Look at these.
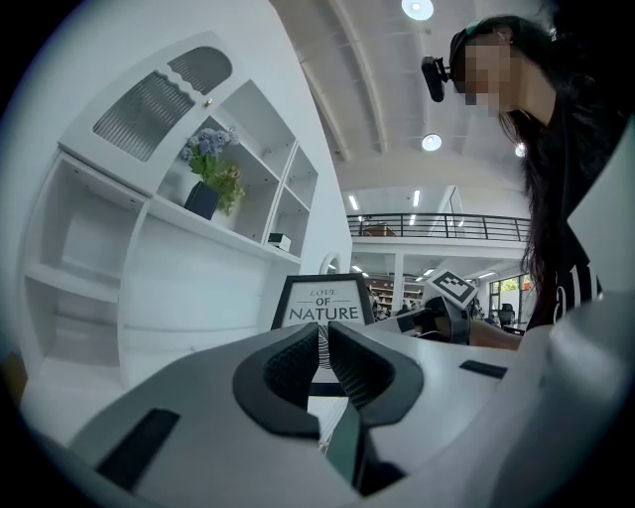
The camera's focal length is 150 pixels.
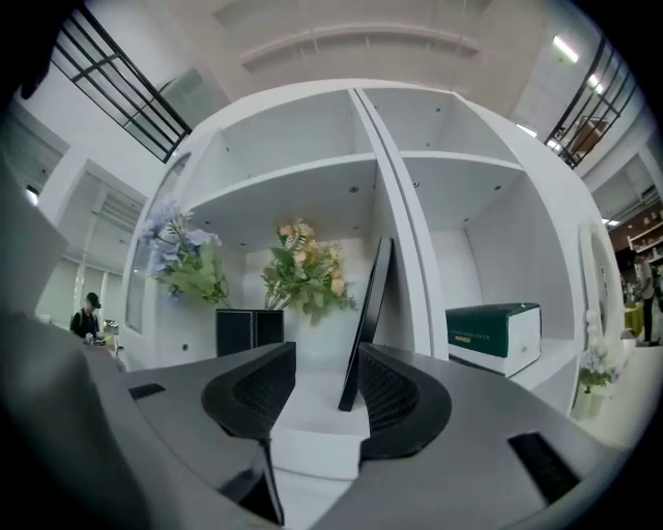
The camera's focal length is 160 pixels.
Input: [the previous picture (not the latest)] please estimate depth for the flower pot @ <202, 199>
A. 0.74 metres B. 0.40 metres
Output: B
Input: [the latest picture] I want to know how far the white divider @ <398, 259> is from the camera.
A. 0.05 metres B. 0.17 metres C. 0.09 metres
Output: B
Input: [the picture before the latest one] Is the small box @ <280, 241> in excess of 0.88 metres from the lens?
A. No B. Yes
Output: A
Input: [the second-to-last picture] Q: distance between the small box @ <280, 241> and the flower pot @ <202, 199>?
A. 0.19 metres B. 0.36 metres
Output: B
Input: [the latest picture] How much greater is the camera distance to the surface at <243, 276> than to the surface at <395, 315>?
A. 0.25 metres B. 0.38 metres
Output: A
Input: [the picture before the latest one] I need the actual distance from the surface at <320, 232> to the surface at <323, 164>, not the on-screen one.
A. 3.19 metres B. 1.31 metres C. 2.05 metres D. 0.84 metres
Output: D
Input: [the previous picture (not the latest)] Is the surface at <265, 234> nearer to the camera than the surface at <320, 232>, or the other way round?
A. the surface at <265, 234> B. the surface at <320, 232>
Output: A
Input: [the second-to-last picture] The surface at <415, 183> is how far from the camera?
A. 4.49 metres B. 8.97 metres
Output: A
